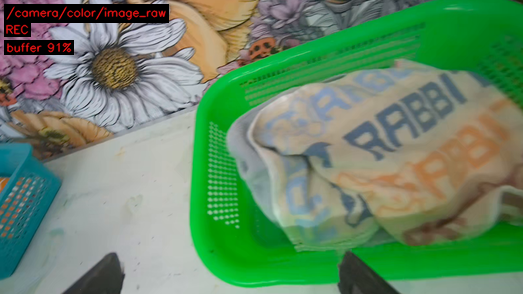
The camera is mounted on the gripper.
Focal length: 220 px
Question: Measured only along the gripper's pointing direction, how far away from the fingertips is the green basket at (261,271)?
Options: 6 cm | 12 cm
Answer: 6 cm

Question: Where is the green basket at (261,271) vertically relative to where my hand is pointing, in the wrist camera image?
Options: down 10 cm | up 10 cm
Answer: down 10 cm

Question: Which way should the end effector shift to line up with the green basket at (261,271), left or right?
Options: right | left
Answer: right

